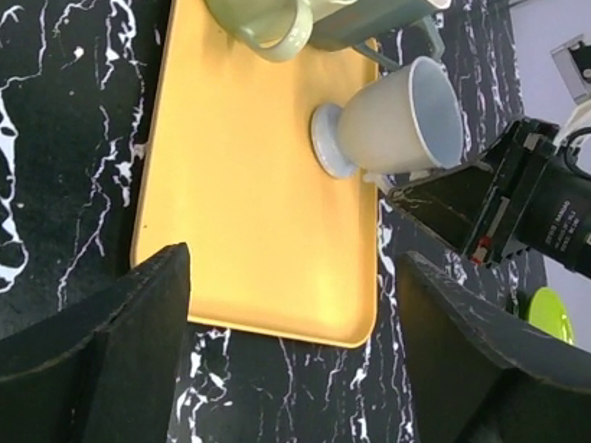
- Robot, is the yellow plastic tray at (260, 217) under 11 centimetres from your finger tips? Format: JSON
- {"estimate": false}
